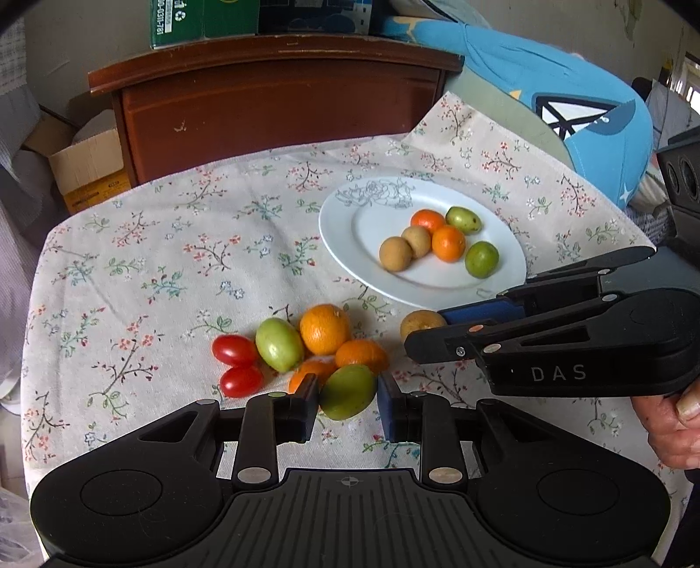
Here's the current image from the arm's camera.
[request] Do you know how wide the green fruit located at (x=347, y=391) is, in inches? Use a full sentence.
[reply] The green fruit located at (x=347, y=391) is approximately 1.2 inches in width.
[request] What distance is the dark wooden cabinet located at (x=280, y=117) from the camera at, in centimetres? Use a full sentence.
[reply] The z-distance from the camera to the dark wooden cabinet located at (x=280, y=117) is 35.1 centimetres.
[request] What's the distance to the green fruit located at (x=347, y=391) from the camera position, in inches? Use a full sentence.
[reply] The green fruit located at (x=347, y=391) is at a depth of 5.8 inches.
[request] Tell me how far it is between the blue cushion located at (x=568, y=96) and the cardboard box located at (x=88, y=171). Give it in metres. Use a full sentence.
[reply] The 3D distance between the blue cushion located at (x=568, y=96) and the cardboard box located at (x=88, y=171) comes to 0.661 metres.
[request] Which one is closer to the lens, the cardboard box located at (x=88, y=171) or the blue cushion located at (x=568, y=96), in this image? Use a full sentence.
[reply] Of the two, the cardboard box located at (x=88, y=171) and the blue cushion located at (x=568, y=96), the one nearest the camera is the blue cushion.
